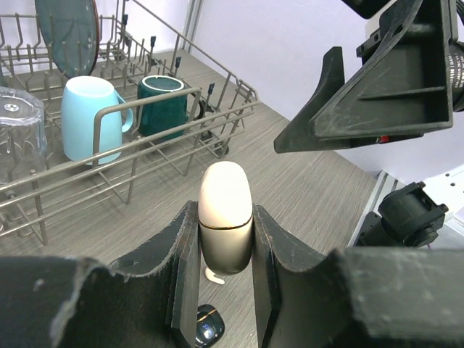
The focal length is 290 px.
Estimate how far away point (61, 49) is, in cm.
52.7
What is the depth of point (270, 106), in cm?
84.6
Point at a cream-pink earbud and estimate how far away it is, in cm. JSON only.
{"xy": [225, 199], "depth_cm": 11.0}
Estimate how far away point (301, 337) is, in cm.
5.6
